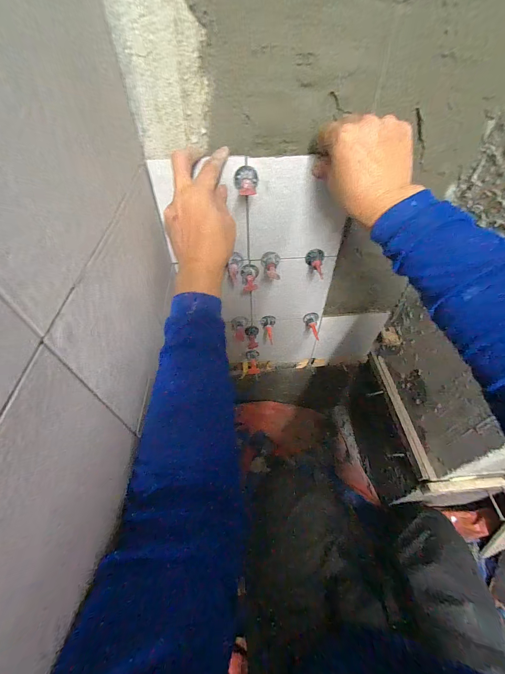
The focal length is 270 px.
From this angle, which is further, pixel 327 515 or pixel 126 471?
pixel 327 515

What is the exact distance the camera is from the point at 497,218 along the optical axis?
35.8 centimetres

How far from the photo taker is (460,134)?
364mm

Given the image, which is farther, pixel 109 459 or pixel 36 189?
pixel 109 459

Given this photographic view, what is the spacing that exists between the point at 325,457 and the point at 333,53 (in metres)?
0.951

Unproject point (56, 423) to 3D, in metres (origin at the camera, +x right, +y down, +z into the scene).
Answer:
(-0.117, 0.051, 0.160)

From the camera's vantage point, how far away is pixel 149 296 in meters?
0.324

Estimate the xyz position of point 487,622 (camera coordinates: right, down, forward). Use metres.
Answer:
(0.396, 0.482, 0.451)

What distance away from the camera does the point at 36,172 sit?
0.155m

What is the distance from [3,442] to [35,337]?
54 millimetres

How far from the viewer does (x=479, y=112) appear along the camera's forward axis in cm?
34.6

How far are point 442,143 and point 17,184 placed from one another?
48.3cm

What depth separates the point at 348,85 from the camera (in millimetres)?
305

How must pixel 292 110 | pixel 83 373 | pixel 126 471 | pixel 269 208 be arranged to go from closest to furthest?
1. pixel 83 373
2. pixel 126 471
3. pixel 292 110
4. pixel 269 208

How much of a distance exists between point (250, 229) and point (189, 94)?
0.554ft

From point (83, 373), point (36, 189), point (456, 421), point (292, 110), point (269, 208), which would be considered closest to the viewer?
point (36, 189)

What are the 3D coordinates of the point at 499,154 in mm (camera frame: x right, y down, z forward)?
(324, -239, 351)

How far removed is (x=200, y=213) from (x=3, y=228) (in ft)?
0.642

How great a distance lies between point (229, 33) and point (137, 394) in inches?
15.01

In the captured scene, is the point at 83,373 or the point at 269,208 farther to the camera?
the point at 269,208

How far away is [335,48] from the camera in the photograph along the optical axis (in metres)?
0.285

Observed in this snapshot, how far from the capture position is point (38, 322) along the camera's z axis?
149 millimetres

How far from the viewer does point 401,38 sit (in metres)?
0.282
